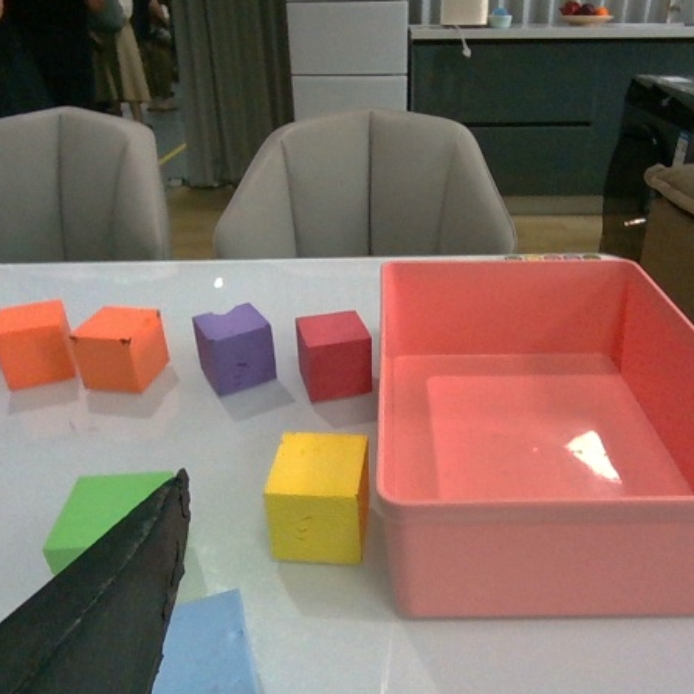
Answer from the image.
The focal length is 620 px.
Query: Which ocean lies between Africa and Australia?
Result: The Indian Ocean
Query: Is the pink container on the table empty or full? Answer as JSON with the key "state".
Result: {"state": "empty"}
Query: displacement to the darker blue block near [206, 656], fingertip origin, gripper axes
Result: The darker blue block near [206, 656] is 8.5 cm to the left, 20.1 cm down and 10.1 cm forward.
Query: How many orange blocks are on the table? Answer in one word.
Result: Two
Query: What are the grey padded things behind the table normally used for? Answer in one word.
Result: Sitting
